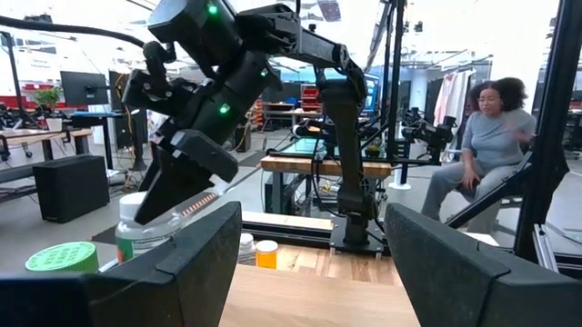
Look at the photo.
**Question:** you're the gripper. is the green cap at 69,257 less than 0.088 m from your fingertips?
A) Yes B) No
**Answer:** B

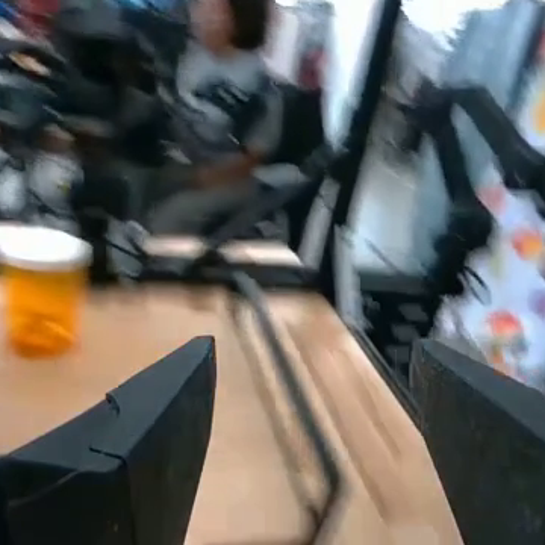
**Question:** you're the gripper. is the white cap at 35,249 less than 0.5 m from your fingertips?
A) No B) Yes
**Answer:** B

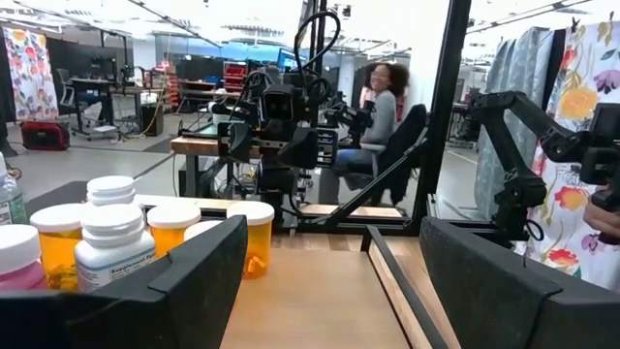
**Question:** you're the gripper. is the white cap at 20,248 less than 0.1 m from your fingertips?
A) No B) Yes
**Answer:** A

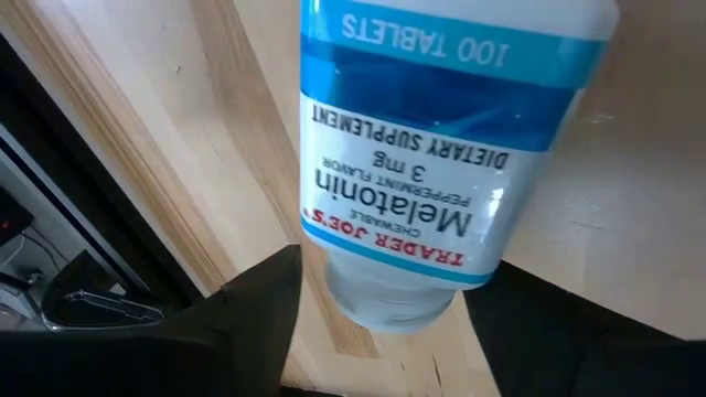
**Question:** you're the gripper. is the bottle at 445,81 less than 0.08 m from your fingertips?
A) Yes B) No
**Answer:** A

